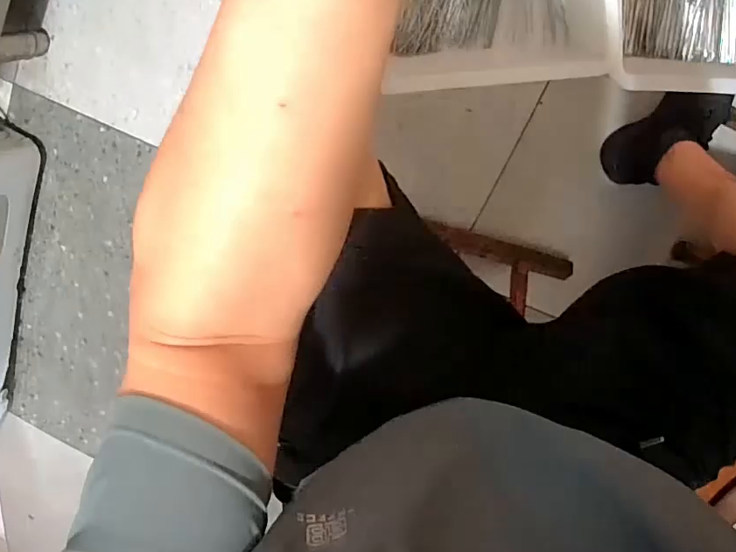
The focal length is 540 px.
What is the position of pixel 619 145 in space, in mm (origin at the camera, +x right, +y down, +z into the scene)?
(365, -182, 704)

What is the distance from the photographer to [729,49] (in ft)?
2.05

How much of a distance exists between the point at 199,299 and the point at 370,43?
119mm

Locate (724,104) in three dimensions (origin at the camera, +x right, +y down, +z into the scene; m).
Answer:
(0.541, -0.243, 0.653)

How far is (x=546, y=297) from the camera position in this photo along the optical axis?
79.5 centimetres

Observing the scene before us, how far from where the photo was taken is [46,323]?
0.92 metres

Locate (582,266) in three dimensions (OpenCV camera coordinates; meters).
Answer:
(0.340, -0.009, 0.810)

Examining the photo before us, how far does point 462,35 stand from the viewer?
667 millimetres

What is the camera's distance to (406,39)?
669mm

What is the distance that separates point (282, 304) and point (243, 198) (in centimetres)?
6.7

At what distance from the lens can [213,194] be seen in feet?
0.61

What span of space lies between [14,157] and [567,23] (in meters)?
0.83

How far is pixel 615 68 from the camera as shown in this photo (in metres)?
0.57

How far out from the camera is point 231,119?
164mm

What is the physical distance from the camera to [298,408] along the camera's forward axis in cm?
37.1
